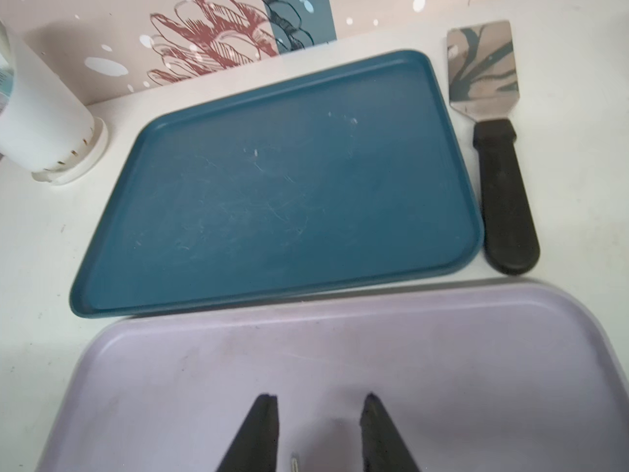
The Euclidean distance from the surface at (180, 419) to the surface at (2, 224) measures 0.411m.
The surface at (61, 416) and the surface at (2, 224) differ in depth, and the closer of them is the surface at (61, 416).
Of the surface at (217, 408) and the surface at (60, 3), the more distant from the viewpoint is the surface at (60, 3).
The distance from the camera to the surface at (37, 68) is 0.385m.
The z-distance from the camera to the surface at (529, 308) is 0.214m.
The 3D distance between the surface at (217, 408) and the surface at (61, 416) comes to 0.138m.
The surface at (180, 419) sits 0.242m from the camera.
